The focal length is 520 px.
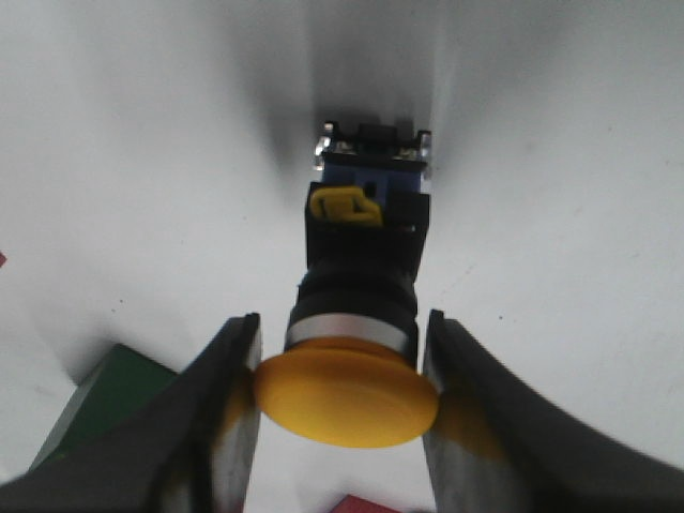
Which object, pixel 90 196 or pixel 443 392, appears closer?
pixel 443 392

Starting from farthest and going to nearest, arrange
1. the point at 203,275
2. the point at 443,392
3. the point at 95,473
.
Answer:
the point at 203,275 > the point at 443,392 > the point at 95,473

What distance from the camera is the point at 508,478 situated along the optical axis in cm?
7.0

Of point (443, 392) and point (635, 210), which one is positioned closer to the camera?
point (443, 392)

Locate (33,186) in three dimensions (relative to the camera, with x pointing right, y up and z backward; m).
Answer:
(-0.103, 0.023, -0.177)

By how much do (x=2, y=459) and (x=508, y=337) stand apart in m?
0.307

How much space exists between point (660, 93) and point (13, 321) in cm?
25.0

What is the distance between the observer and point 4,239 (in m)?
0.195

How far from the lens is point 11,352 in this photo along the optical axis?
0.244 m

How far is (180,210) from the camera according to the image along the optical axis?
0.174 m

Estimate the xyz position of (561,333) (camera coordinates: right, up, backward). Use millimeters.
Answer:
(77, -27, -187)

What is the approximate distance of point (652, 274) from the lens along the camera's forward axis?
0.164m

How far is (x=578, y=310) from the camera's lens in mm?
178

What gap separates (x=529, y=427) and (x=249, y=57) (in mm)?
110

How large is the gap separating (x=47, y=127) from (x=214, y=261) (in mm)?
67

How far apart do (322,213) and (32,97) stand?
0.329ft

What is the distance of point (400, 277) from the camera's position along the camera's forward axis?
11.9cm

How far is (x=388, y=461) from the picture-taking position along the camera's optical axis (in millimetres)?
261

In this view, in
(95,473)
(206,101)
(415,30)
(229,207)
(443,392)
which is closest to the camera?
(95,473)

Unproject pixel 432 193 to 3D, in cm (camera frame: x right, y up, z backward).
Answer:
(2.7, 1.9, -15.6)

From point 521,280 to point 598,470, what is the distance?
0.379ft

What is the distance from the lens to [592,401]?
209mm
